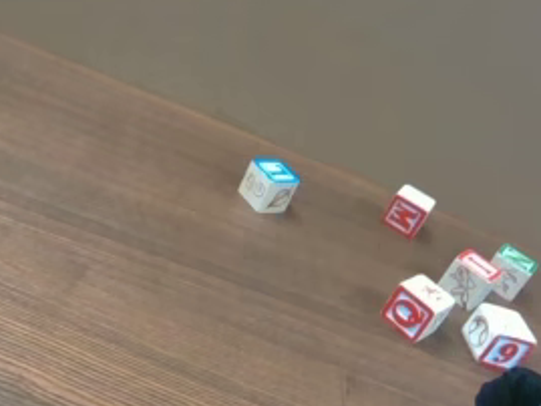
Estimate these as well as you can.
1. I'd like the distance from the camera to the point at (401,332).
45.4 cm.
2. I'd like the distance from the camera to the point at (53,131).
48.5 cm.
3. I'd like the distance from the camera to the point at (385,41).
58.9 cm.
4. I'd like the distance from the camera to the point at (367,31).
58.6 cm.
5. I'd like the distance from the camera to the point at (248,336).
38.4 cm.
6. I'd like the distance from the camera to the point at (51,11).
59.2 cm.
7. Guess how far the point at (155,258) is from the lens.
40.9 cm.
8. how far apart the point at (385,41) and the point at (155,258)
30.7 cm.
